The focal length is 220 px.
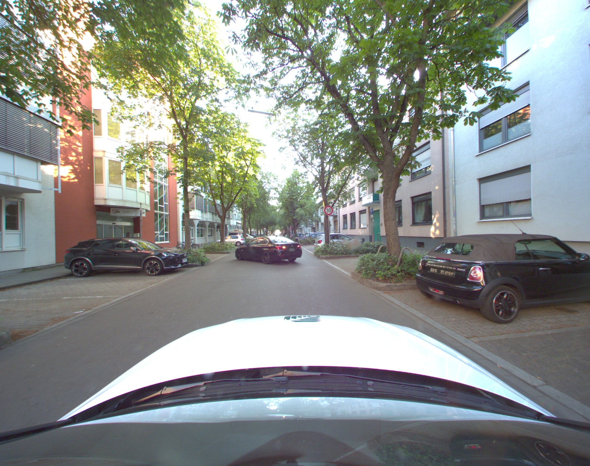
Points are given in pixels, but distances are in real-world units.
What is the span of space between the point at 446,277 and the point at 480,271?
0.59 metres

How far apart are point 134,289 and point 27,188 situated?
6545 mm

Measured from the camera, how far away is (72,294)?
6167 millimetres

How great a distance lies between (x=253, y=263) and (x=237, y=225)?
1868 inches

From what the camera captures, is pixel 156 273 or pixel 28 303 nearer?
pixel 28 303

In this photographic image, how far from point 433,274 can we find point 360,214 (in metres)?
20.9

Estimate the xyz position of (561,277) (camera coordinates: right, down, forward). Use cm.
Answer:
(465, 81, 391)

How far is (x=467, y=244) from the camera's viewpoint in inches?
163

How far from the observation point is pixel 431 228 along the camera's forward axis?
1317 cm

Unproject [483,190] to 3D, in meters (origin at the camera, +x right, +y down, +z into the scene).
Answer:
(8.30, -1.83, 9.93)

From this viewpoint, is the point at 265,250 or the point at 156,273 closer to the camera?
the point at 156,273

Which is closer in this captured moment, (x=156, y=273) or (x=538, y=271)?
(x=538, y=271)

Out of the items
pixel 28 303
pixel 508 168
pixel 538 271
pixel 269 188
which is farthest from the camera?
pixel 269 188

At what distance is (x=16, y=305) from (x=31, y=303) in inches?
8.5

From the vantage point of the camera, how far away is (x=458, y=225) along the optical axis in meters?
11.2

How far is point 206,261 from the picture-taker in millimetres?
12056

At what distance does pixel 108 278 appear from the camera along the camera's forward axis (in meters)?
8.40

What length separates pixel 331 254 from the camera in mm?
13511

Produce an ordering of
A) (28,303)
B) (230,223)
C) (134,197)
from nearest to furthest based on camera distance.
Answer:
(28,303) < (134,197) < (230,223)

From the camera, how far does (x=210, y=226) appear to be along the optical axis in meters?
36.1

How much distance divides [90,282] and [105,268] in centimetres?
120

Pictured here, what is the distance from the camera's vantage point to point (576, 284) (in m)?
3.93

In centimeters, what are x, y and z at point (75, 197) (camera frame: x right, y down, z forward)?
(-1209, -182, 1193)
